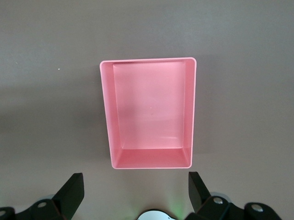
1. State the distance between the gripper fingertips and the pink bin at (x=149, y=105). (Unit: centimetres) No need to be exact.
42 cm
